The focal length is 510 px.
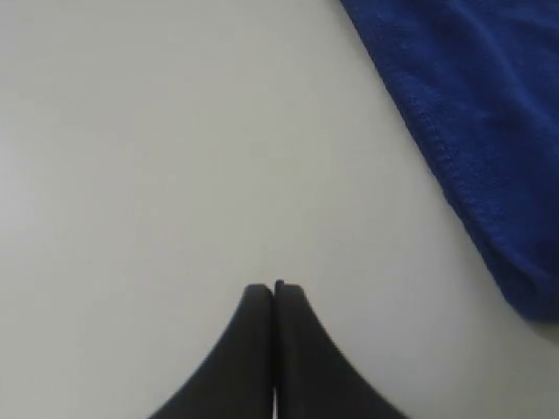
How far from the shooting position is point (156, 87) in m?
0.245

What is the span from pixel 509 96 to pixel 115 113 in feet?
0.601

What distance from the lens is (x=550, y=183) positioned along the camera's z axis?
0.219m

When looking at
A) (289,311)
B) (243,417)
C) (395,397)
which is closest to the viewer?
(243,417)

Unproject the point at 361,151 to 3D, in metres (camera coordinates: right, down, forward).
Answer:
(0.038, -0.027, 0.236)

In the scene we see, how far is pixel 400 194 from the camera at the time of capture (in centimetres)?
22.8

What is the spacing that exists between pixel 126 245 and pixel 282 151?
3.16 inches

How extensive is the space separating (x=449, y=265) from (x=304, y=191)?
6.7cm

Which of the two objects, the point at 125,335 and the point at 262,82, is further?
the point at 262,82

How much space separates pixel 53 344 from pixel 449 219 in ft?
0.549

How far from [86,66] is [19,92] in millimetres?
34

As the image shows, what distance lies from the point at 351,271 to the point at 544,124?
0.108m

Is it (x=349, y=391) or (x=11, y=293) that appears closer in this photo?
(x=349, y=391)

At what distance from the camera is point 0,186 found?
220mm

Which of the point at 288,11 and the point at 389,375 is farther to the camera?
the point at 288,11

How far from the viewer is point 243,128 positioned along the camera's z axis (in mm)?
238

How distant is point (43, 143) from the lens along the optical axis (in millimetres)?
230

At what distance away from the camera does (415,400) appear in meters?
0.192

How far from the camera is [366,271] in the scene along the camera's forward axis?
0.212m

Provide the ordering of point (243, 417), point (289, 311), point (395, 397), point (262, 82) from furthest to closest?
point (262, 82)
point (395, 397)
point (289, 311)
point (243, 417)

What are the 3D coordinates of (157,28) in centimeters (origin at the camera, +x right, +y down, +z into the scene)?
(-6.3, -9.3, 26.0)

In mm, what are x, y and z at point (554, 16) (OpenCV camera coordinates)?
(138, -97, 260)

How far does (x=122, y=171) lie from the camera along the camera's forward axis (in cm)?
22.6
